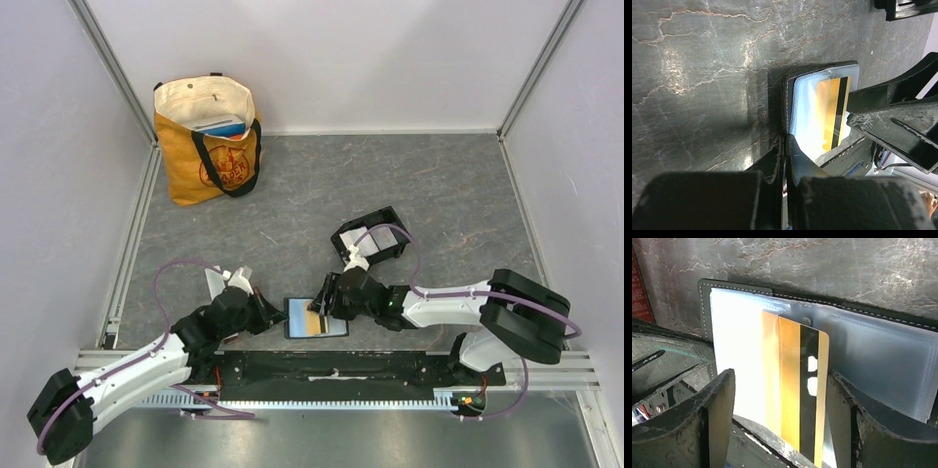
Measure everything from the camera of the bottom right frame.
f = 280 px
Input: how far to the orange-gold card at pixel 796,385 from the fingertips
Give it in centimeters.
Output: roughly 1.6 cm
